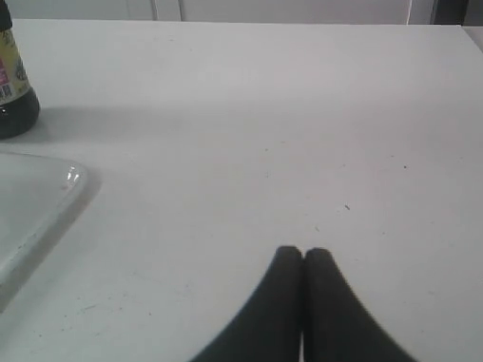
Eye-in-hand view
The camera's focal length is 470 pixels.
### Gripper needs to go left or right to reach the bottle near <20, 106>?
left

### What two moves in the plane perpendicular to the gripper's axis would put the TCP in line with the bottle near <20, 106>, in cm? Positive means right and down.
[-25.2, 3.4]

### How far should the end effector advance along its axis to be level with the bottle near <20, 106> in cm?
32.0

